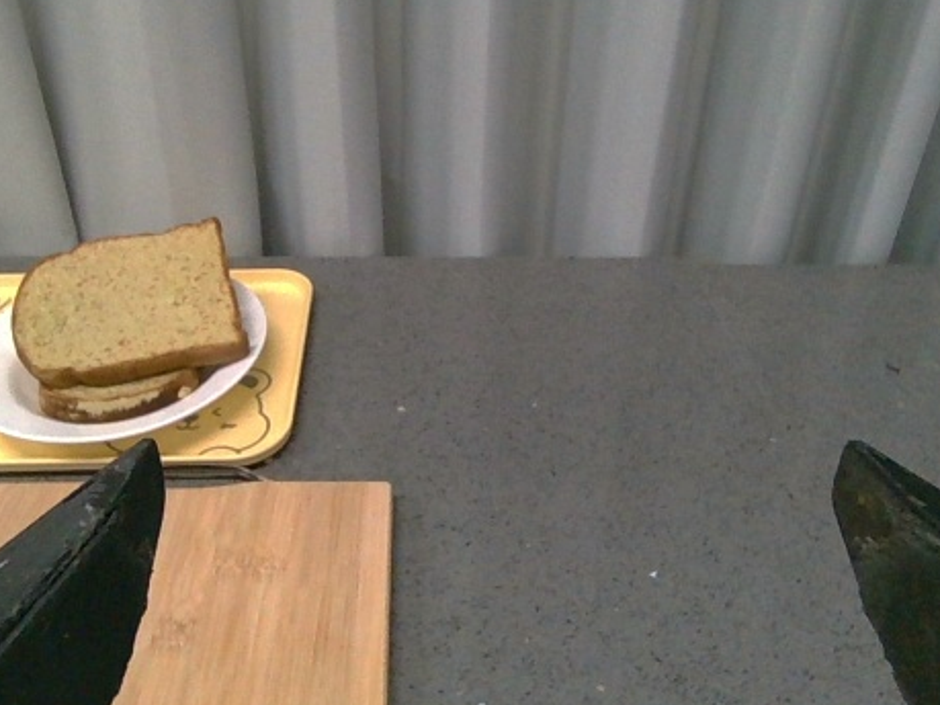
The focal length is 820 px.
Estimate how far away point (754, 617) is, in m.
0.409
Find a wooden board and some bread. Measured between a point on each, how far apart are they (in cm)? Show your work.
Wooden board: at (261, 638), depth ~ 37.6 cm
Bread: at (123, 308), depth ~ 51.4 cm
Offset in the image plane ~ 18.5 cm
Depth offset = 51.4 - 37.6 = 13.8 cm
Total distance = sqrt(offset in the image plane**2 + depth offset**2) = sqrt(18.5**2 + 13.8**2) = 23.1 cm
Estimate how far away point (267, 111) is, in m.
0.695
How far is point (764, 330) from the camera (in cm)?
63.2
